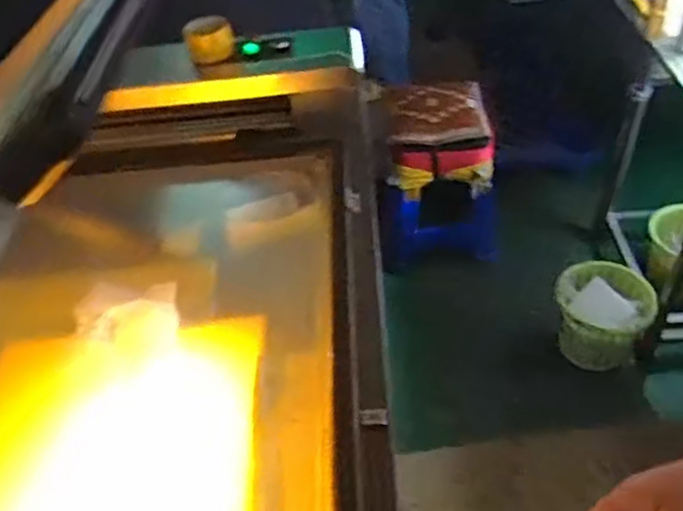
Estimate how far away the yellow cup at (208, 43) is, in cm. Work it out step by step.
Endpoints: (183, 39), (235, 39)
Physical size ~ 10.0 cm
Size in the image = 235 - 183 = 52 px
Focal length ~ 650 px
Distance = focal length * physical size / size in the image = 650 * 10.0 / 52 = 125.0 cm
